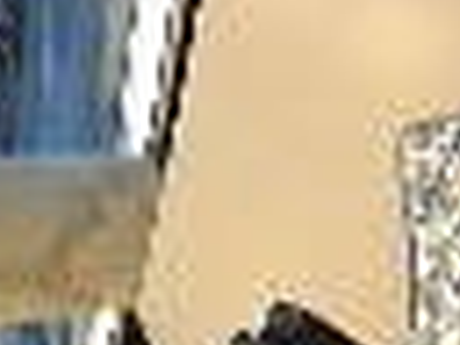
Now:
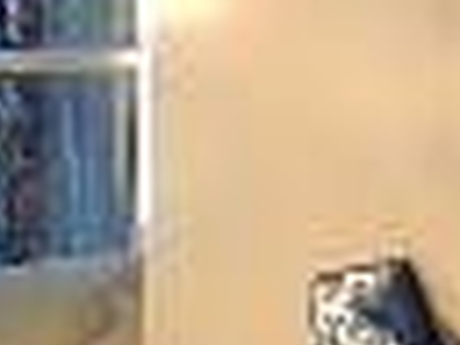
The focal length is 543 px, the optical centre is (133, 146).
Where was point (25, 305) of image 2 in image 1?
[14, 196]
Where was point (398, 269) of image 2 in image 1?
out of view
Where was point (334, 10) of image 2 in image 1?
out of view
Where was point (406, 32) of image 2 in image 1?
out of view
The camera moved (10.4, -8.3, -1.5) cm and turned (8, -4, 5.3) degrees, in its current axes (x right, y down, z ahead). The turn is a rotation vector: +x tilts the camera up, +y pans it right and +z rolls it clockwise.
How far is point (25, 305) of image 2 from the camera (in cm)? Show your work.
Match in image 1: (14, 196)
Lens distortion: too large to triangulate
Depth ≈ 175.1 cm
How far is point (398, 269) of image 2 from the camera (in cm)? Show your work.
Match in image 1: out of view, so can't triangulate
Depth ≈ 31.1 cm
